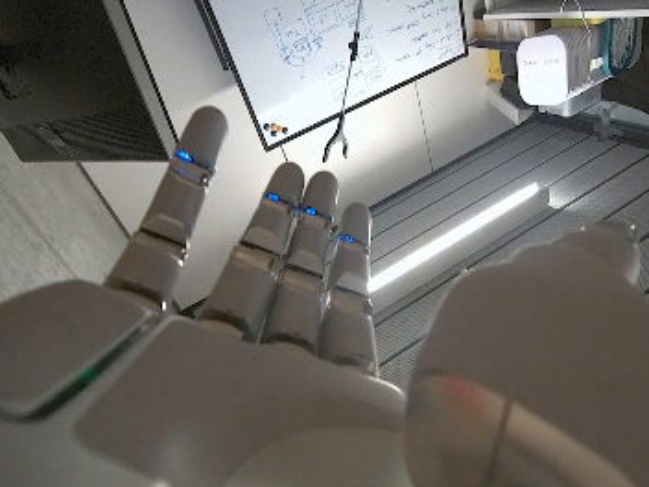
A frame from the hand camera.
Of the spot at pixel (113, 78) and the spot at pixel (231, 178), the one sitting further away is the spot at pixel (231, 178).
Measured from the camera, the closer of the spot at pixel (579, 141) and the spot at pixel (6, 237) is the spot at pixel (6, 237).
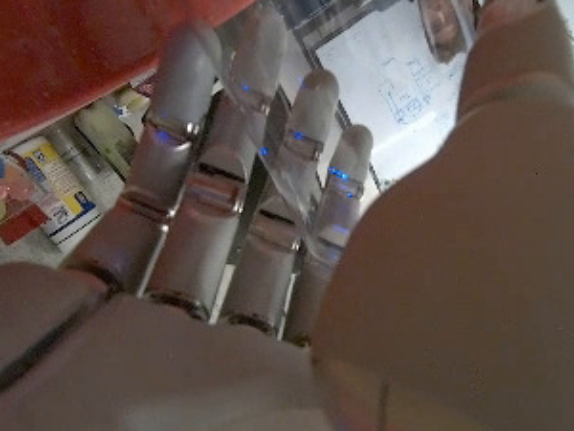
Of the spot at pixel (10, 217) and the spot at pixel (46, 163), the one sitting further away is the spot at pixel (46, 163).
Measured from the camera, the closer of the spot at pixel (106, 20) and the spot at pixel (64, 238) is the spot at pixel (106, 20).
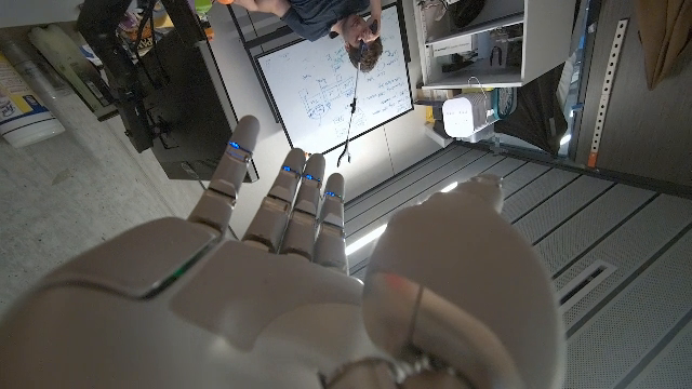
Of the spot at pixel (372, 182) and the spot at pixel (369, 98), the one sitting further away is the spot at pixel (372, 182).
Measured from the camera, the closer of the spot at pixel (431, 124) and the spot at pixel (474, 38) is the spot at pixel (474, 38).
